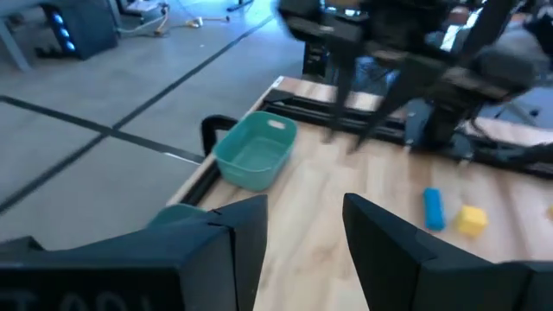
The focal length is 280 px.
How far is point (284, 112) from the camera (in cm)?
63.2
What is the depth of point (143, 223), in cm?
139.5
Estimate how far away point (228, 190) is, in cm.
47.1
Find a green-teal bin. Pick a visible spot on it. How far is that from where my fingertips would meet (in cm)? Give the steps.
Where the fingertips would meet: at (305, 207), depth ≈ 11.0 cm
Green-teal bin: at (255, 151), depth ≈ 53.9 cm
Ahead = object depth − fingertip depth = 53.9 − 11.0 = 42.9 cm
Right of the fingertips ≈ -5.6 cm
Down from the fingertips ≈ -3.2 cm
Straight-line distance = √(ahead² + right² + down²) = √(42.9² + (-5.6)² + (-3.2)²) = 43.4 cm
